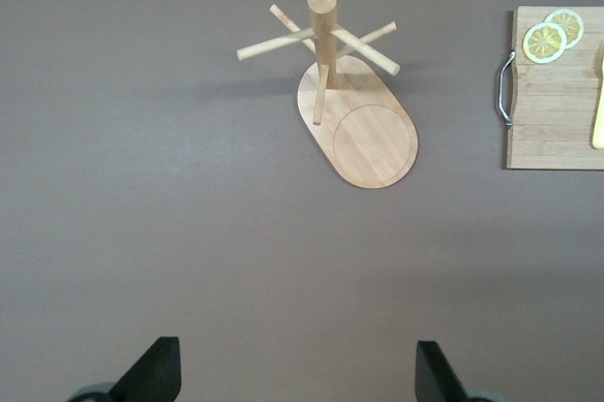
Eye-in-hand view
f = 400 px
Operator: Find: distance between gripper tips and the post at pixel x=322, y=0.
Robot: 28.8 centimetres.
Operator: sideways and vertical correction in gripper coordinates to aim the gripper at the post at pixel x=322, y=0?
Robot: Right 0.9 centimetres, up 22.2 centimetres.
